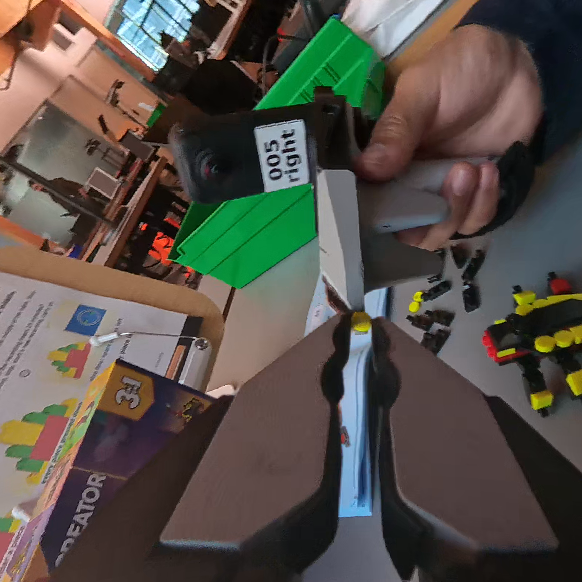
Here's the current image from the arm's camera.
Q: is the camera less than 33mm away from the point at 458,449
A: No
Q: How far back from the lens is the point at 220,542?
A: 62mm
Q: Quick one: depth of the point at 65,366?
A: 381mm
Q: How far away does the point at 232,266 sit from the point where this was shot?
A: 571mm
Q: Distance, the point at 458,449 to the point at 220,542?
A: 46mm
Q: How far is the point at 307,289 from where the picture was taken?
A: 446mm
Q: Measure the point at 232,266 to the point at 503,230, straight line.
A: 379mm
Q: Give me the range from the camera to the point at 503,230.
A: 258mm
